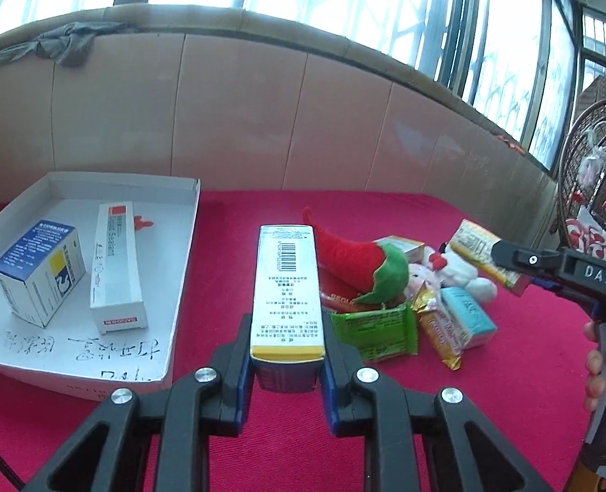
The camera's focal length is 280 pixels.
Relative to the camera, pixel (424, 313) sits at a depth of 9 inches.
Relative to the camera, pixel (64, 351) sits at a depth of 6 inches.
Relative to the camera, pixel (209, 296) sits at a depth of 10 inches.
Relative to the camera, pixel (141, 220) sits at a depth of 12 inches.
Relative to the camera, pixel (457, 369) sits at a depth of 9 inches.
